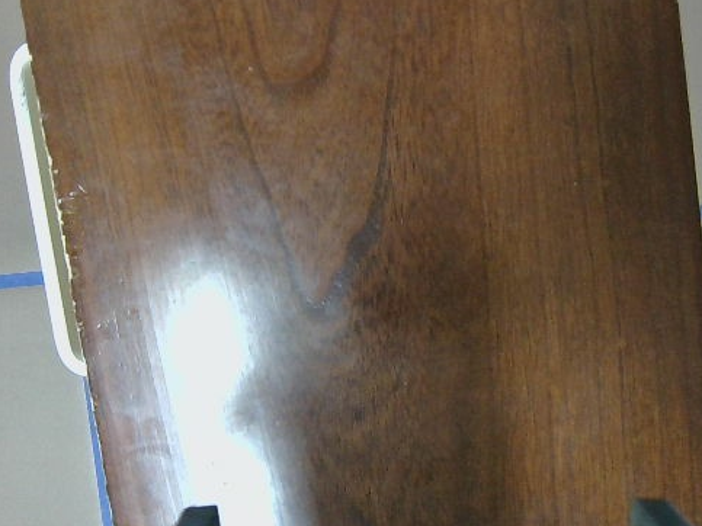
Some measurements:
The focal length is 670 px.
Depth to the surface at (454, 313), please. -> The depth is 28 centimetres.
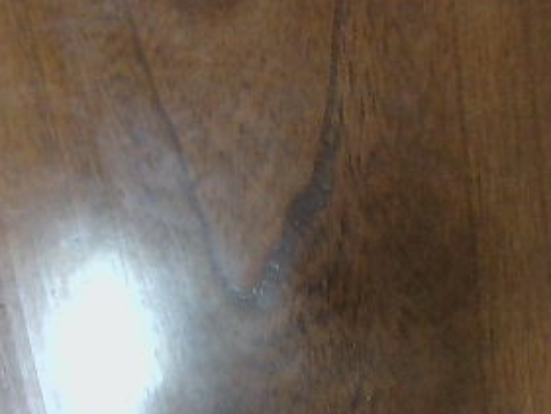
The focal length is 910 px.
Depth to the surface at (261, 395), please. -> The depth is 28 centimetres.
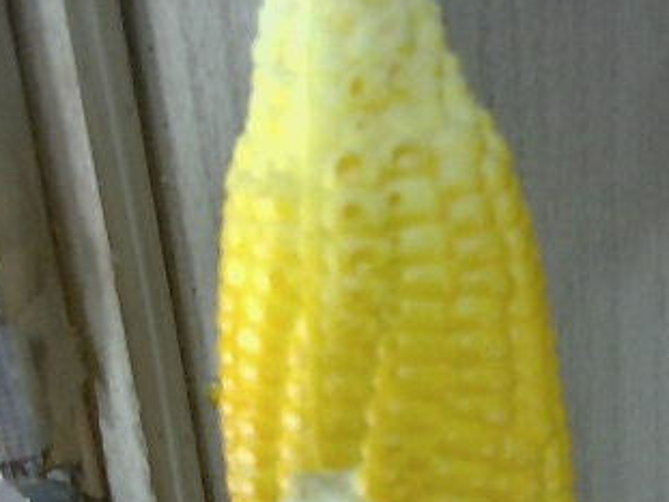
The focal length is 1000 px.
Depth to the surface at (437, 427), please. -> The depth is 12 centimetres.
